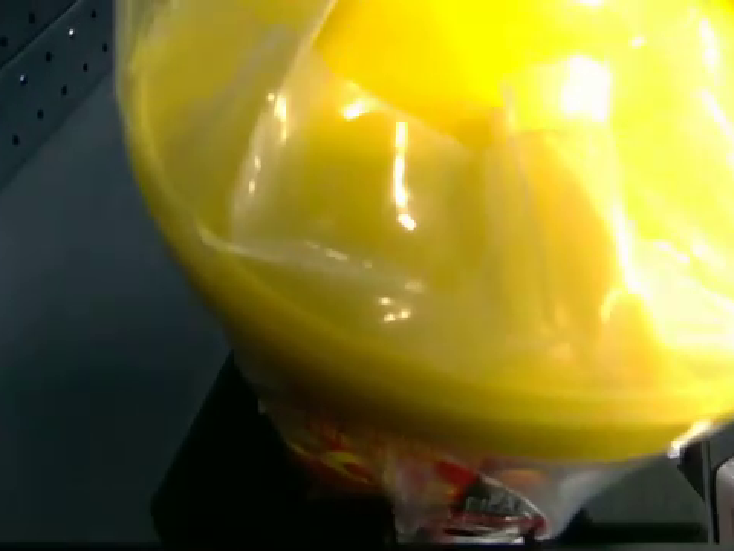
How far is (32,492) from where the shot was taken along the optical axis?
21.0 centimetres

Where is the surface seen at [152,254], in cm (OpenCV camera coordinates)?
(-12.0, -1.1, 27.9)

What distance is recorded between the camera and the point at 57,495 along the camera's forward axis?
0.687 feet

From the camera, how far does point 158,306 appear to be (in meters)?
0.260

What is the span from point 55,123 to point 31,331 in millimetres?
157

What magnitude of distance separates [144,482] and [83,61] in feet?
0.934

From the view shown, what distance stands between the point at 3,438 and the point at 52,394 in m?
0.026

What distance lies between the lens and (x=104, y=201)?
0.982 ft

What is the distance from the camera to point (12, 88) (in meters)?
0.291

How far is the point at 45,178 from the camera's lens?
307mm

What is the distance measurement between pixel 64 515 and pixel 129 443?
3.6cm

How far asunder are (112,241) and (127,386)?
91 mm

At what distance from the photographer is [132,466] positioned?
219 millimetres

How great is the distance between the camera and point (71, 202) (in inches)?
11.69

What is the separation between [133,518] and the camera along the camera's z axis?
0.207 m

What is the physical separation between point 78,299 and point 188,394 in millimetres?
83

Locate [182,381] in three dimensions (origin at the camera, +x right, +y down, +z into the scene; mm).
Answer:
(-89, 51, 241)

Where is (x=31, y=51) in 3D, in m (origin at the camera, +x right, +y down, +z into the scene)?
(-0.201, -0.135, 0.299)
